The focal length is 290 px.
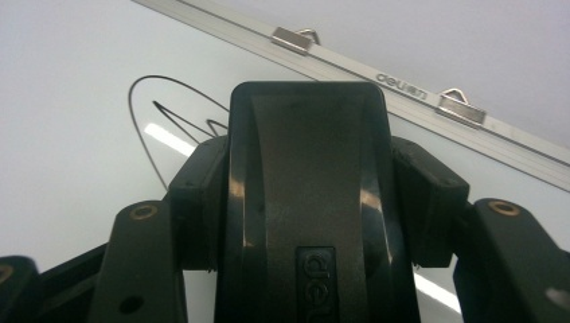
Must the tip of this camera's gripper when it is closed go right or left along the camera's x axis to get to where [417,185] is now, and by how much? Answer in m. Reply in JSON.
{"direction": "right", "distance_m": 0.025}

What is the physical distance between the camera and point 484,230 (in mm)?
61

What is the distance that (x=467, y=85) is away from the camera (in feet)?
0.465

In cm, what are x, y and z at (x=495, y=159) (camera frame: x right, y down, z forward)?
(8.3, -0.1, 11.5)

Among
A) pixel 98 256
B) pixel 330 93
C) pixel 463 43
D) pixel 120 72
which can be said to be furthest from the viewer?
pixel 463 43

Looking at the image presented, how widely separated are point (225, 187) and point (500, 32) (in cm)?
16.9

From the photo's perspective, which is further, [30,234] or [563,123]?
[563,123]

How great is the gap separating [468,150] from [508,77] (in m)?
0.060

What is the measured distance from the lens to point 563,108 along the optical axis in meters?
0.137

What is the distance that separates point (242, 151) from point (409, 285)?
0.055 meters

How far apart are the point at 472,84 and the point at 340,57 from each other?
68mm

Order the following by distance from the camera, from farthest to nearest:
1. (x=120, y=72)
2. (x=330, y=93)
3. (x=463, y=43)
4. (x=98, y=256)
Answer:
(x=463, y=43)
(x=120, y=72)
(x=330, y=93)
(x=98, y=256)

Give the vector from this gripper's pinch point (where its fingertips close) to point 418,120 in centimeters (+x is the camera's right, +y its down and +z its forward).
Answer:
(4.7, -2.3, 0.8)

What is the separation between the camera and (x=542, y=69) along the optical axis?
0.479 ft

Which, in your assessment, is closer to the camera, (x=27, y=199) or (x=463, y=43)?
(x=27, y=199)

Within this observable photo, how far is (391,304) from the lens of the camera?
6.7cm

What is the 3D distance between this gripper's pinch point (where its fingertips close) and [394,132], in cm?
4.1

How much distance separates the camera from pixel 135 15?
0.141 m

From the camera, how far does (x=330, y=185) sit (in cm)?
7.8

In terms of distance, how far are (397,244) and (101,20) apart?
16.1 cm

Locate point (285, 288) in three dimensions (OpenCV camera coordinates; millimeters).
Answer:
(0, 30, 68)

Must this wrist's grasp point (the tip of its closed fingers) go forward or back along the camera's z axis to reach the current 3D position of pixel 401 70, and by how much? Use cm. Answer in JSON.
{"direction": "forward", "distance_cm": 3.2}

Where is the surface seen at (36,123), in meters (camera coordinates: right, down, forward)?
(-0.102, -0.016, 0.119)

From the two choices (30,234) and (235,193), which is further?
(30,234)

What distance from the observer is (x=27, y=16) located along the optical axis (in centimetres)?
14.0

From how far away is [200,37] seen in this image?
0.137 m

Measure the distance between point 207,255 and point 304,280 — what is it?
24mm
